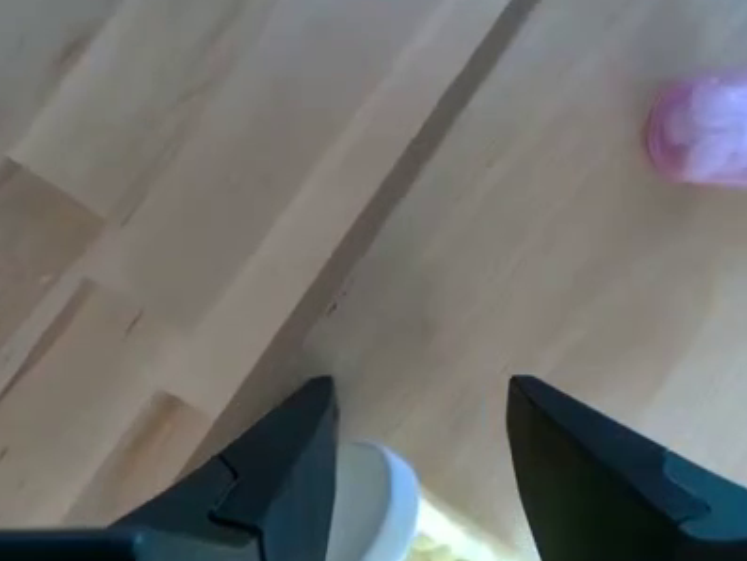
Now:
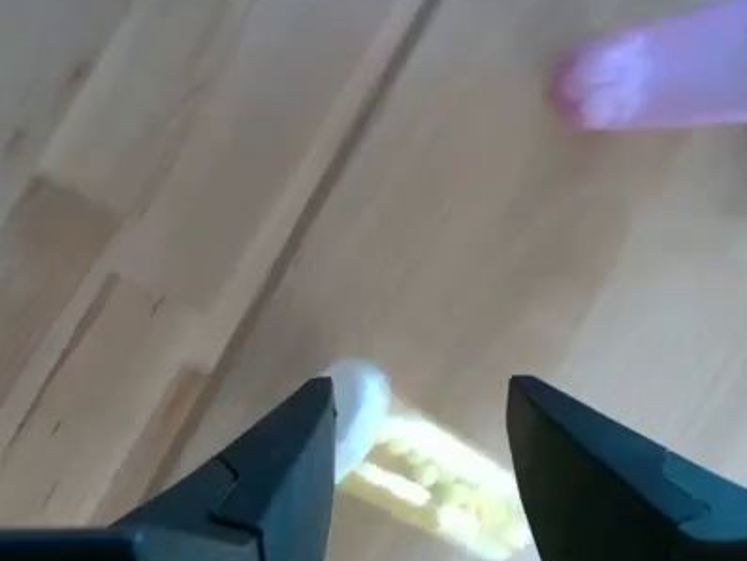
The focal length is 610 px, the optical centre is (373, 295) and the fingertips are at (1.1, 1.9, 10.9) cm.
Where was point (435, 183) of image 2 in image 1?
[504, 231]
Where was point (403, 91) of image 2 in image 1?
[477, 113]
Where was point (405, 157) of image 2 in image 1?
[472, 195]
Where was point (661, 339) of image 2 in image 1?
[729, 431]
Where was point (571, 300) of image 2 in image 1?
[639, 381]
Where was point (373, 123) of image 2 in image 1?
[437, 149]
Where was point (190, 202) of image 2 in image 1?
[185, 208]
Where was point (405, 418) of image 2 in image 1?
[437, 520]
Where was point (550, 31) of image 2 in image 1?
[653, 56]
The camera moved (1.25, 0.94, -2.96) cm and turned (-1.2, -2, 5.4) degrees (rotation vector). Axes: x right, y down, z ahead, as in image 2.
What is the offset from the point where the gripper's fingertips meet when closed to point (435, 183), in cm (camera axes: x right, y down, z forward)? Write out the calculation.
In image 1: (504, 231)
Lens distortion: small
With the camera's turn undone = (504, 231) rotated by (1.2, 2, -5.4) degrees = (519, 204)
Disparity in x = 519 − 435 = 84 px
Pixels from centre = 519 − 373 = 146 px
Depth = (focal length × move right − pixels from centre × move ahead) ÷ disparity = (610 × 1.25 − 146 × (-2.96)) ÷ 84 = (762.5 − (-432.16)) ÷ 84 = 1194.66 ÷ 84 = 14.2 cm
Right of the camera = (x − centre x) × depth ÷ focal length = (435 − 373) × 14.2 ÷ 610 = 1.4 cm
Down from the camera = (y − centre y) × depth ÷ focal length = (183 − 295) × 14.2 ÷ 610 = -2.6 cm
From the fingertips = (right, down, depth) − fingertips = (1.4, -2.6, 14.2) − (1.1, 1.9, 10.9) = (0.3, -4.5, 3.3) cm
Between the fingers? no
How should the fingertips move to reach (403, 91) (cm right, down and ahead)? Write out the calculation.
In image 1: (477, 113)
Lens distortion: small
With the camera's turn undone = (477, 113) rotated by (1.2, 2, -5.4) degrees = (481, 88)
Disparity in x = 481 − 403 = 78 px
Pixels from centre = 481 − 373 = 108 px
Depth = (focal length × move right − pixels from centre × move ahead) ÷ disparity = (610 × 1.25 − 108 × (-2.96)) ÷ 78 = (762.5 − (-319.68)) ÷ 78 = 1082.18 ÷ 78 = 13.9 cm
Right of the camera = (x − centre x) × depth ÷ focal length = (403 − 373) × 13.9 ÷ 610 = 0.7 cm
Down from the camera = (y − centre y) × depth ÷ focal length = (91 − 295) × 13.9 ÷ 610 = -4.6 cm
From the fingertips = (right, down, depth) − fingertips = (0.7, -4.6, 13.9) − (1.1, 1.9, 10.9) = (-0.4, -6.5, 3.0) cm
Between the fingers? no
